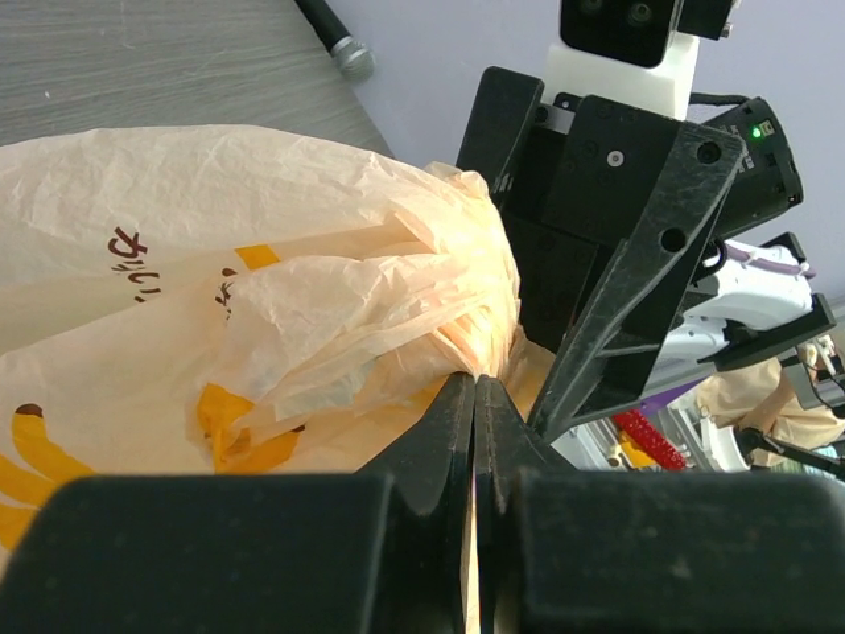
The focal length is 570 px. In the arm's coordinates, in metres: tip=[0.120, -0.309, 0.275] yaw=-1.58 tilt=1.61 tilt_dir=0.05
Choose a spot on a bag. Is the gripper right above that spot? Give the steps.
Bag: at (215, 293)
Where the gripper would land: (31, 591)
Offset right in the picture: about -0.054 m (measured in the arm's xy plane; from this camera angle, the point appears right of the landing spot)
Offset up in the picture: about 0.017 m
Picture right, in the arm's axes = (cos(yaw), sin(yaw)) = (cos(-1.58), sin(-1.58)) = (-0.009, -1.000)
Picture up, in the arm's axes = (-sin(yaw), cos(yaw)) = (1.000, -0.009)
Move = offset right * picture right + offset up * picture up = -0.054 * (-0.009, -1.000) + 0.017 * (1.000, -0.009) = (0.017, 0.054) m
Target = tip + move = (0.120, -0.309) + (0.017, 0.054) = (0.137, -0.255) m
Length of the move = sqrt(0.017^2 + 0.054^2) = 0.057 m
Lined up (within 0.02 m)? 0.057 >= 0.02, so no
